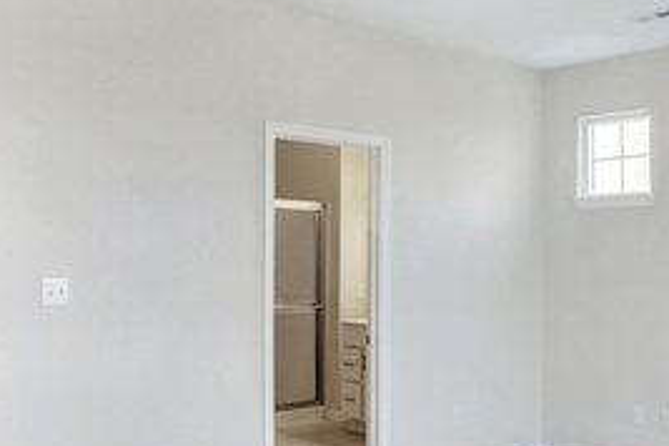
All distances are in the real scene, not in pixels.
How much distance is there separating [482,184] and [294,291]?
2.45 metres

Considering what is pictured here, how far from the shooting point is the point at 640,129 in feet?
16.7

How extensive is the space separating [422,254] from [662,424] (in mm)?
1795

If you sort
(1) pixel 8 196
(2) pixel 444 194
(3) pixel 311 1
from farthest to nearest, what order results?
(2) pixel 444 194 → (3) pixel 311 1 → (1) pixel 8 196

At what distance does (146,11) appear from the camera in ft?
12.8

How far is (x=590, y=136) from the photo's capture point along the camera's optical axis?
538cm

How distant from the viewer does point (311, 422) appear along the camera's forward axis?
22.7ft

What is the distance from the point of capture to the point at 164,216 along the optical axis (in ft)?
12.8

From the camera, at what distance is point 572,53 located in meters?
5.10

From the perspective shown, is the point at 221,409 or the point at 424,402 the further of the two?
the point at 424,402

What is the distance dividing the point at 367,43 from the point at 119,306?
1987mm

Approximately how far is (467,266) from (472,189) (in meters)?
0.49

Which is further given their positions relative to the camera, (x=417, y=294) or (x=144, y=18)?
(x=417, y=294)

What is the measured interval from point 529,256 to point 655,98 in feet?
4.33

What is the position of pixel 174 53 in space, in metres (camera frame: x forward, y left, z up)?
(3.96, 0.71, 0.76)

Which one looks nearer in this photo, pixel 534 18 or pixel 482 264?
pixel 534 18

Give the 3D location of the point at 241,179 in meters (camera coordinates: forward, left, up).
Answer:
(4.15, 0.43, 0.21)

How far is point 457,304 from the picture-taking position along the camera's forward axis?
5.06 m

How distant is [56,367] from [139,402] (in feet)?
1.31

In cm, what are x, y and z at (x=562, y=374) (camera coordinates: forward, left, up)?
(541, -154, -102)

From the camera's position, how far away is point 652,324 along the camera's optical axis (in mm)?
4842

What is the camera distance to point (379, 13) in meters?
4.42

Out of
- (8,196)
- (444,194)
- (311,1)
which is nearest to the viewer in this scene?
(8,196)
